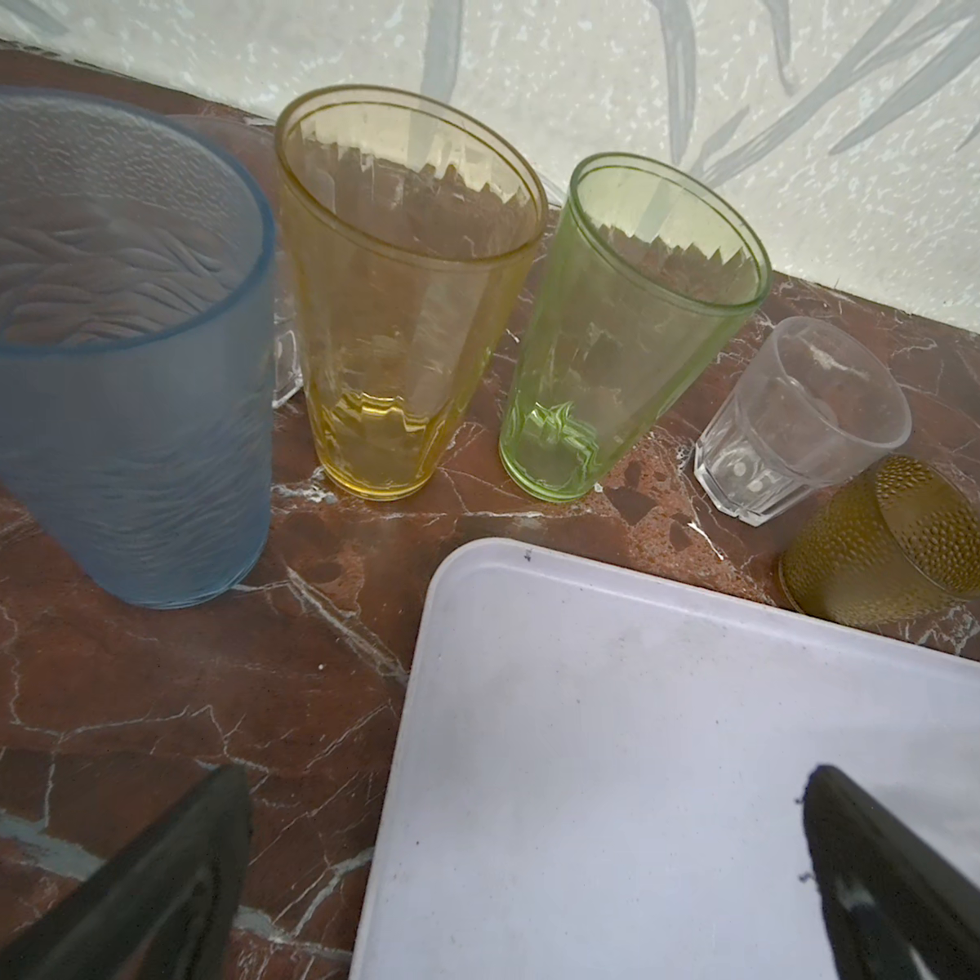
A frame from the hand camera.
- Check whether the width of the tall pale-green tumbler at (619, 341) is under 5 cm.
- no
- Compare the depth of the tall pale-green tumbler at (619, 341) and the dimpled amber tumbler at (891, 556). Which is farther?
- It would be the dimpled amber tumbler.
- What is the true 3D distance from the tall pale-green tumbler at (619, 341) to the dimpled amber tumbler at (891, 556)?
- The distance is about 16.3 cm.
